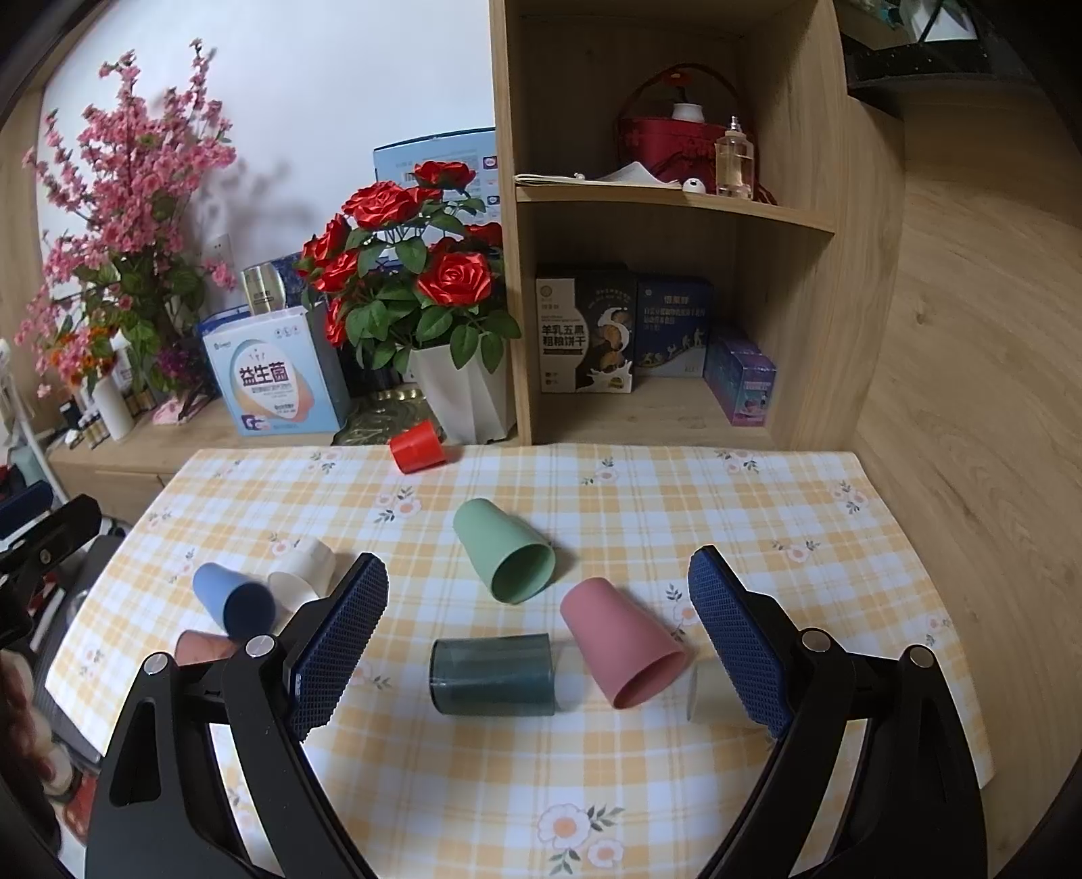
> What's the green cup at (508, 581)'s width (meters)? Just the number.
0.064
